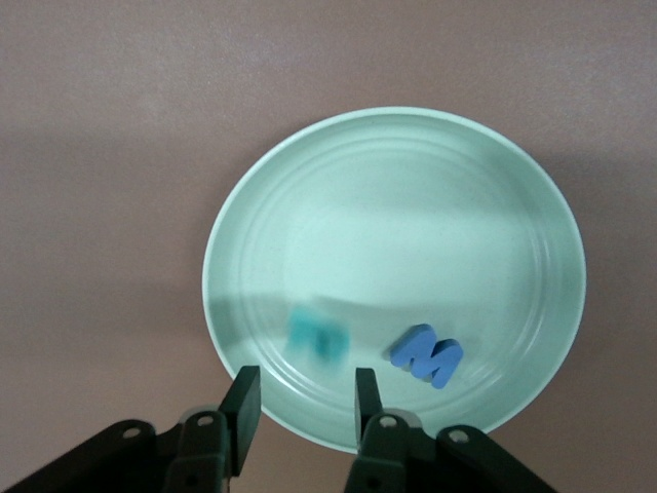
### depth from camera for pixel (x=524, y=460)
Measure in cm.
27.1 cm, roughly.

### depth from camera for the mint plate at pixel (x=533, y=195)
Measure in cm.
19.6 cm, roughly.

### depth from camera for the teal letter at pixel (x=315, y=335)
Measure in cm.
24.1 cm, roughly.

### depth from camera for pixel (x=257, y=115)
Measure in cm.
21.0 cm, roughly.

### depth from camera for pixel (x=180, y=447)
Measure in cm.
10.4 cm, roughly.

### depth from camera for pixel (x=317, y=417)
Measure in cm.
24.7 cm, roughly.

